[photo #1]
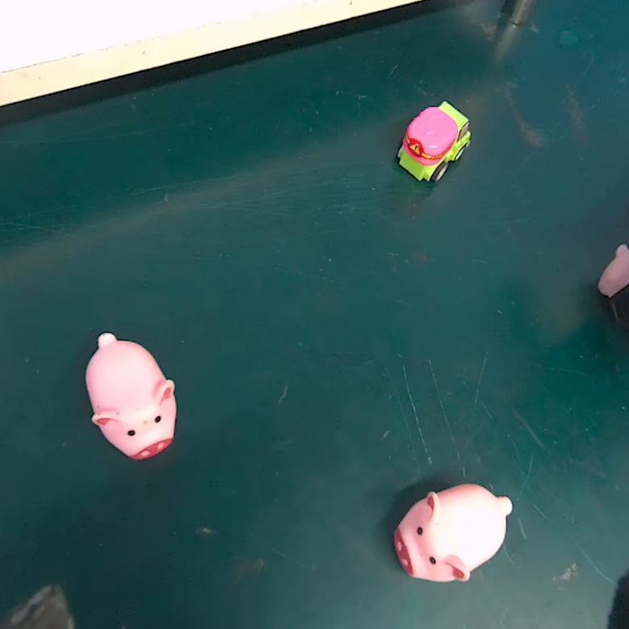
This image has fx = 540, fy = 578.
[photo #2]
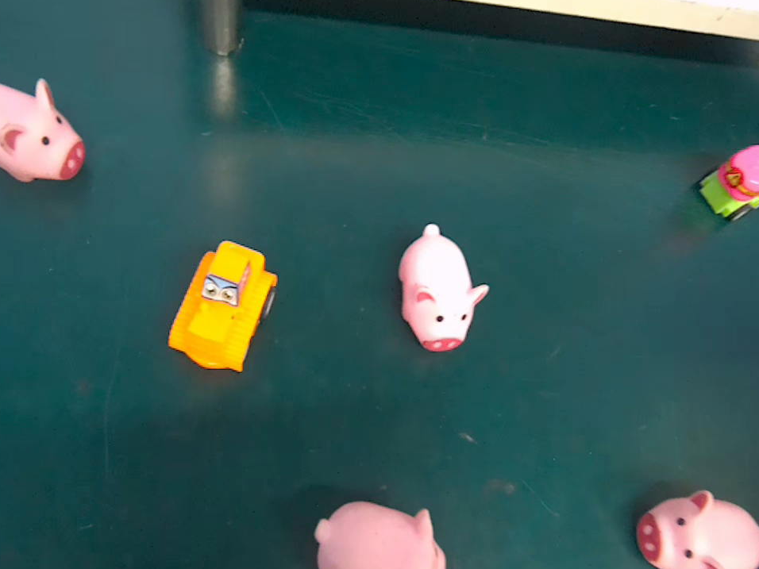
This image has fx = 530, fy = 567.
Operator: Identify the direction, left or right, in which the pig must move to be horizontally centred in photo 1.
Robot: left
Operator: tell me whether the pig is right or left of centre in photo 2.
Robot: left
